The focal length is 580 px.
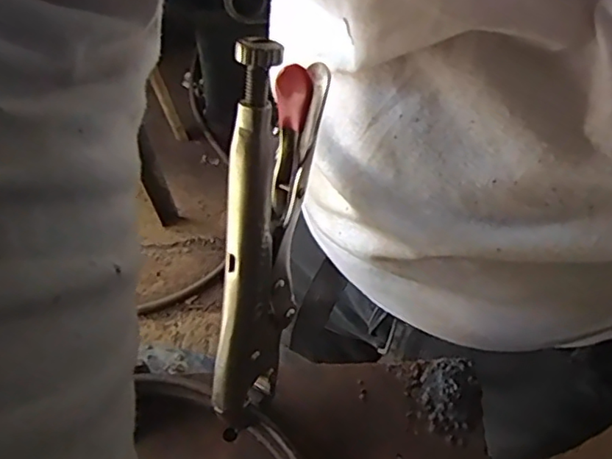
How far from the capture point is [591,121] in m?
0.191

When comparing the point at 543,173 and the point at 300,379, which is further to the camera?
the point at 300,379

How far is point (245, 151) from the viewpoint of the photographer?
0.206 metres

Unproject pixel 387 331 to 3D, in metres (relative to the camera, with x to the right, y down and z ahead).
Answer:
(0.062, 0.078, 0.443)

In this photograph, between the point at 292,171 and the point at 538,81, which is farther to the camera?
the point at 292,171

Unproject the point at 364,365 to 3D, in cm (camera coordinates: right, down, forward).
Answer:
(3.3, 7.6, 32.2)

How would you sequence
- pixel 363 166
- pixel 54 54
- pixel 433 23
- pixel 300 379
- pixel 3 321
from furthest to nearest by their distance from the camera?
pixel 300 379
pixel 363 166
pixel 433 23
pixel 54 54
pixel 3 321

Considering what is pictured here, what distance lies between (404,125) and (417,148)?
0.035 feet

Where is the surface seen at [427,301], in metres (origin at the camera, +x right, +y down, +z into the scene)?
(0.060, 0.036, 0.284)

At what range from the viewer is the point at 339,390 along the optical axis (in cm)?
31.5

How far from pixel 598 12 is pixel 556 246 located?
0.080m

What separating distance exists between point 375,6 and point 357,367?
204 mm

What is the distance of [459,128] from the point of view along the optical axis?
21.4cm

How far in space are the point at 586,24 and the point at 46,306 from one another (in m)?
0.176

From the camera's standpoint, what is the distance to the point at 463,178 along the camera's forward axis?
0.723 ft

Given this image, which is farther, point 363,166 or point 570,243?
point 363,166

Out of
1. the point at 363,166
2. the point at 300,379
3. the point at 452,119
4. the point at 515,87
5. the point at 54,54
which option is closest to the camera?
the point at 54,54

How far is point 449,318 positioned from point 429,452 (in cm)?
7.1

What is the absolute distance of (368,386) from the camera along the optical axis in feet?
1.034

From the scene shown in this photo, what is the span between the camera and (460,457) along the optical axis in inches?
11.51

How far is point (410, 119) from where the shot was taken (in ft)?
0.739

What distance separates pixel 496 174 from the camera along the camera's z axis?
21.2 cm

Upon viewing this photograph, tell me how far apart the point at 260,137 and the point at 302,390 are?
0.539 feet
